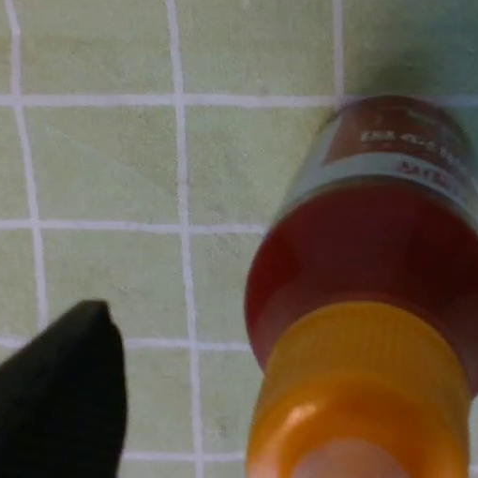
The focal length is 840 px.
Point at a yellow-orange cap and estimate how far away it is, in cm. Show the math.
Pixel: (363, 399)
Edges: (261, 389), (469, 389)
Apparent size = 469 - 261 = 208 px
Actual size ≈ 3.0 cm
Depth = focal length · actual size / apparent size = 840 · 3.0 / 208 = 12.1 cm
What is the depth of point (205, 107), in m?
0.25
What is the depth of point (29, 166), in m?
0.26
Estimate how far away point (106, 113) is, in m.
0.26
